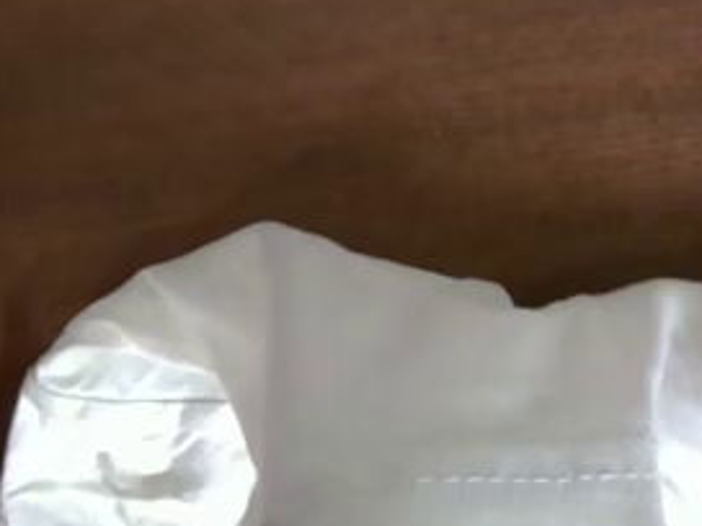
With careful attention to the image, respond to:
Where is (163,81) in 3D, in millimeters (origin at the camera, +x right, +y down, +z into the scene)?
(-54, -52, 240)

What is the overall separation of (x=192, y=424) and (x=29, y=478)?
4.6 cm

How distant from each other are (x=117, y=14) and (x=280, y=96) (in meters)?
0.055

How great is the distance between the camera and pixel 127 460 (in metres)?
0.218

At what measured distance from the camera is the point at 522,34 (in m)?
0.229

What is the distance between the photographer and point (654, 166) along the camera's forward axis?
8.83 inches

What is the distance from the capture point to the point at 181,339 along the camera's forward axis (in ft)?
0.694

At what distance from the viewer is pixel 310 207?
23.4 cm

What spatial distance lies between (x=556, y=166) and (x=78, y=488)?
15.3 cm

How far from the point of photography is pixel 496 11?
0.230 m

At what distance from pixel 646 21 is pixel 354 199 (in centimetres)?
8.8

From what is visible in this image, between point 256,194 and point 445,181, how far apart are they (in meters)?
0.052

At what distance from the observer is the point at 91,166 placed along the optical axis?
9.53 inches

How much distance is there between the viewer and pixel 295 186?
235 millimetres

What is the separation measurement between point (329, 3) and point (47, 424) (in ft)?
0.452

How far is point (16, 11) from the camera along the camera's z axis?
0.246 meters

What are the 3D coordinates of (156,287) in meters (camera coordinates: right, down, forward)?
(-0.050, 0.006, 0.212)

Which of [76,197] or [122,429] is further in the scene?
[76,197]

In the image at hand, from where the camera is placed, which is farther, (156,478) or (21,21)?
(21,21)

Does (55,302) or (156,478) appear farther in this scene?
(55,302)

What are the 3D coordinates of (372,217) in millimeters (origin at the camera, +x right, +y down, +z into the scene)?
(5, -12, 232)
